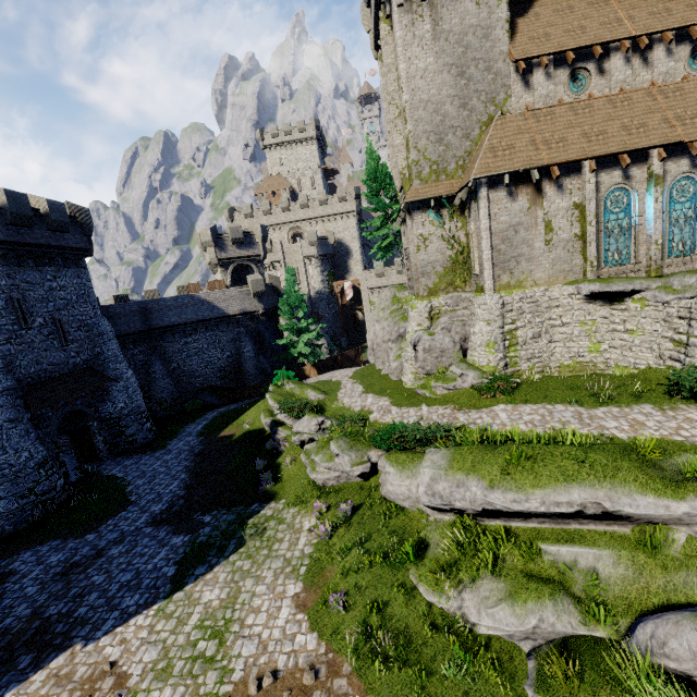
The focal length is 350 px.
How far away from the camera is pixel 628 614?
718 centimetres

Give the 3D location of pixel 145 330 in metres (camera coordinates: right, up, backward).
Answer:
(-18.12, 1.60, -31.09)

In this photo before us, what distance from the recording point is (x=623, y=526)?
824cm

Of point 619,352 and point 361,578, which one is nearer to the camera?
point 361,578

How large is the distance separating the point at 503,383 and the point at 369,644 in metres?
11.4

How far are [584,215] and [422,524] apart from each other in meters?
16.2

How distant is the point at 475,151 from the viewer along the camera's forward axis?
19.6 meters

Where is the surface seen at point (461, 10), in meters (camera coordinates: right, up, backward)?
(5.93, 17.78, -18.33)

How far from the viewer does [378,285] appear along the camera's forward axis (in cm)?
5019

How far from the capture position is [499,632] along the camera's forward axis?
820cm

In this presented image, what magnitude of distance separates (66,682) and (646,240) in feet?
89.9

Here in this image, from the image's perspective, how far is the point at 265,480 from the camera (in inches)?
703

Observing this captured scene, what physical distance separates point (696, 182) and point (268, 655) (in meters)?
25.7

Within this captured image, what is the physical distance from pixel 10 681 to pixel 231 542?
6.29 meters

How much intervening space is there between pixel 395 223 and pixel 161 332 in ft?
75.9

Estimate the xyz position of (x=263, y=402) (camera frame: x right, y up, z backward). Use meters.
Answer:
(-6.90, -4.35, -28.12)

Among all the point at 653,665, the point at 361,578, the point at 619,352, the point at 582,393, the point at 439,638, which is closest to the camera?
the point at 653,665

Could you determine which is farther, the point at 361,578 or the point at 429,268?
the point at 429,268

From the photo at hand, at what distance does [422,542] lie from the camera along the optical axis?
36.9 ft

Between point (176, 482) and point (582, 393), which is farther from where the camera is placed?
point (176, 482)

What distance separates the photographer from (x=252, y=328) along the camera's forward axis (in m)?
36.0

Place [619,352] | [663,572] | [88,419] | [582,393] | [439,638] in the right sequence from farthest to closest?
1. [88,419]
2. [619,352]
3. [582,393]
4. [439,638]
5. [663,572]

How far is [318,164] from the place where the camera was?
209 ft
